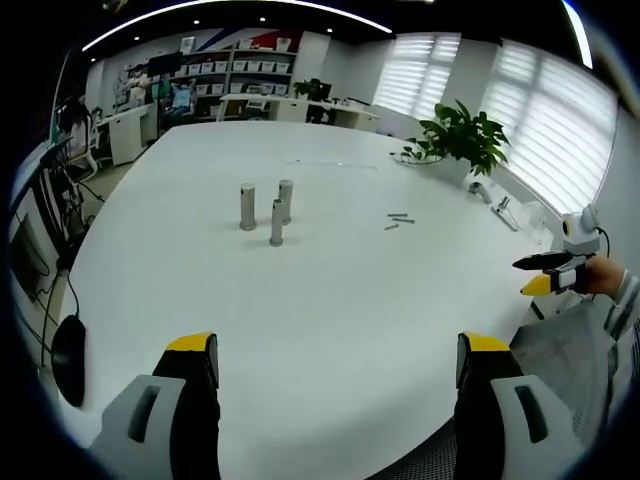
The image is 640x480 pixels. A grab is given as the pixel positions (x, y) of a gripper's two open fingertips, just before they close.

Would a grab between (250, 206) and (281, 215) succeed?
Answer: No

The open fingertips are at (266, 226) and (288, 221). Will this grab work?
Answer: Yes

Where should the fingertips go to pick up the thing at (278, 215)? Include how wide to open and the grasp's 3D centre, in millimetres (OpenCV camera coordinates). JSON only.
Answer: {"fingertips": [[259, 223], [294, 221]], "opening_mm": 45, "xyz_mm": [-71, -27, 256]}

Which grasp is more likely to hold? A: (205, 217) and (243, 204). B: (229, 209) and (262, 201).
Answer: B

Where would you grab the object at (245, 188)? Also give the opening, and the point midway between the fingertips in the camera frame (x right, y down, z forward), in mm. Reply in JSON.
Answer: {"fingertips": [[233, 205], [262, 206]], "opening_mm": 41, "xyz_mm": [-117, -52, 268]}

